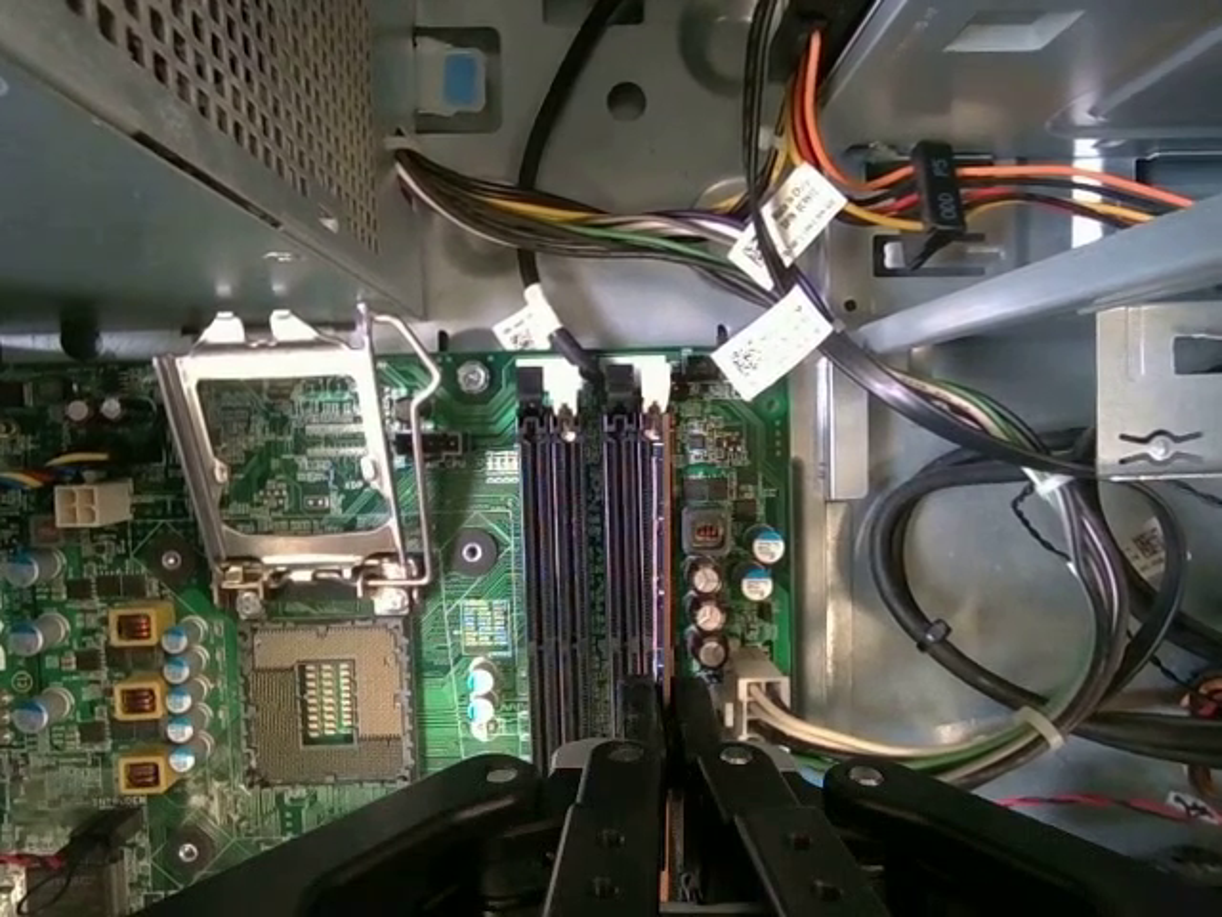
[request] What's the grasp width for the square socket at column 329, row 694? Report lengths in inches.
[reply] 1.6 in
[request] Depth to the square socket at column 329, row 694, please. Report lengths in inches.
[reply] 7.5 in
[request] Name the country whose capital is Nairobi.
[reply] Kenya
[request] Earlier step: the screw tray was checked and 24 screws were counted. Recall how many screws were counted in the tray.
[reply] 24 screws
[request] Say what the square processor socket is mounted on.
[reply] The square processor socket is mounted on a green circuit board.
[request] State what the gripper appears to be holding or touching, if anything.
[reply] The gripper's fingertips appear to be on either side of a thin, orange-edged strip at the rightmost memory slot.
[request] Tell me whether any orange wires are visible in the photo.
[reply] Yes, there are orange wires at the upper right.
